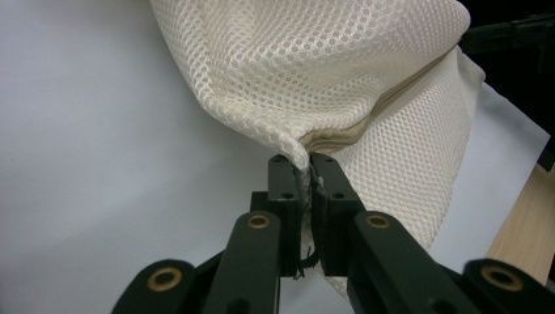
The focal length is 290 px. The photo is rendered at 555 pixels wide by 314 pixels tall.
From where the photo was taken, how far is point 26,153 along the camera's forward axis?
0.435ft

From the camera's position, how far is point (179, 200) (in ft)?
0.480

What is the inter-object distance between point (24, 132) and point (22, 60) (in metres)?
0.052

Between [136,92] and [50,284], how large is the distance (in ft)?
0.365

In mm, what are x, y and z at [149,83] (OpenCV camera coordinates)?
(-82, -48, 182)

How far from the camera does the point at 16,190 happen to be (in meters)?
0.123

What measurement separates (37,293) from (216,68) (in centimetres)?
11.1

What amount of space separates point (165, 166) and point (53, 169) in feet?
0.163

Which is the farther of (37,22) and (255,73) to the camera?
(37,22)

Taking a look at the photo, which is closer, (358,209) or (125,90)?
(358,209)

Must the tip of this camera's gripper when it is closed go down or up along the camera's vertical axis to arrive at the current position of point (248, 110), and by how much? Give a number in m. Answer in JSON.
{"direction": "up", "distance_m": 0.026}

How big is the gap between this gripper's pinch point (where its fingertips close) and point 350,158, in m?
0.061

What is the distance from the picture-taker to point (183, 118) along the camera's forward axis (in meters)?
0.177

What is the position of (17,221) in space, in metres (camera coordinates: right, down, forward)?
(-0.107, 0.027, 0.116)

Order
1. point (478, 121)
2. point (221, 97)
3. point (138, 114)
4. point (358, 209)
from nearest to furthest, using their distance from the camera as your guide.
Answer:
point (358, 209) → point (221, 97) → point (138, 114) → point (478, 121)

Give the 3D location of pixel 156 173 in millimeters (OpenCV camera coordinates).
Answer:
(-64, 9, 150)

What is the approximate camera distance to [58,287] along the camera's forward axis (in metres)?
0.109

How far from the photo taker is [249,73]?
0.394 ft

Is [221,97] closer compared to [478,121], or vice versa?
[221,97]

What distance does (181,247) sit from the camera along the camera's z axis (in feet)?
0.439

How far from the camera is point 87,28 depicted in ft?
0.624

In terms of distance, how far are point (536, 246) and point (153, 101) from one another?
32.6 centimetres

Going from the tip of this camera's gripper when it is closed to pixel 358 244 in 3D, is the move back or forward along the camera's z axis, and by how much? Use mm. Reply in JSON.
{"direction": "back", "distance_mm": 49}

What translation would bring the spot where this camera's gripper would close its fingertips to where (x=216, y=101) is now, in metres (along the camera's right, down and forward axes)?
(-0.034, -0.030, 0.001)

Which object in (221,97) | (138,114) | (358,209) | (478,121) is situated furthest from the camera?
(478,121)

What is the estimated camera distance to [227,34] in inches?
5.10
